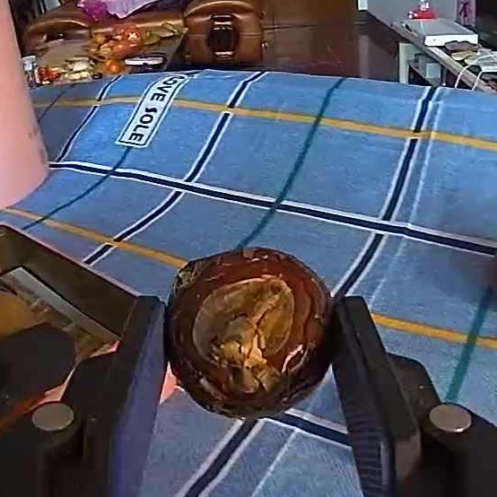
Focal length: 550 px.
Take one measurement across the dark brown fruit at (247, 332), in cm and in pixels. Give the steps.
Physical span ≈ 3.5 cm
Edges: (243, 249), (252, 416)
Apparent span = √((252 - 243)² + (416 - 249)²) = 167 px
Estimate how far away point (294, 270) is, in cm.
11.6
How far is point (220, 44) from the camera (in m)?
3.311
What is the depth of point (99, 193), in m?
0.432
